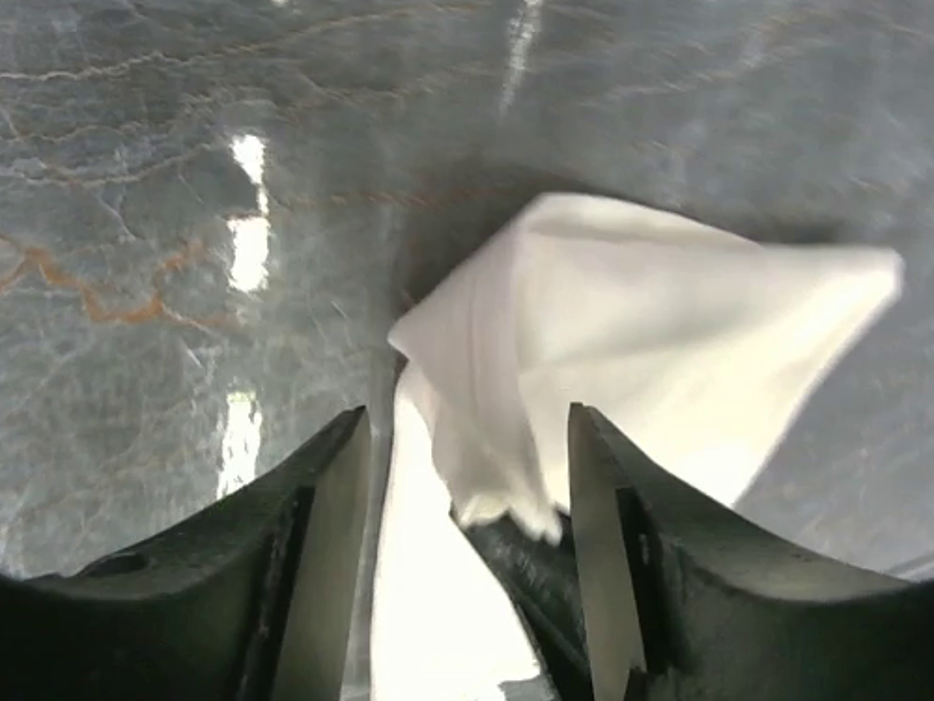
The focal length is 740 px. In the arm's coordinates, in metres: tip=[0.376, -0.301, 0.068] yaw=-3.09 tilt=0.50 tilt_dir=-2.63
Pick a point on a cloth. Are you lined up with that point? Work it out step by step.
Cloth: pixel (641, 313)
Going straight down, the gripper lands at: (368, 278)
Gap right in the image ≈ 0.080 m
Gap up in the image ≈ -0.028 m
Image right, in the arm's axes = (cos(yaw), sin(yaw)) = (cos(-3.09), sin(-3.09)) = (-0.999, -0.052)
Image up, in the arm's axes = (-sin(yaw), cos(yaw)) = (0.052, -0.999)
Move = gap right * image right + gap up * image up = 0.080 * (-0.999, -0.052) + (-0.028) * (0.052, -0.999) = (-0.081, 0.024) m
Goal = tip + move = (0.376, -0.301) + (-0.081, 0.024) = (0.295, -0.277) m
Length of the move = sqrt((-0.081)^2 + 0.024^2) = 0.084 m
Lined up (within 0.02 m)? 0.084 >= 0.02, so no
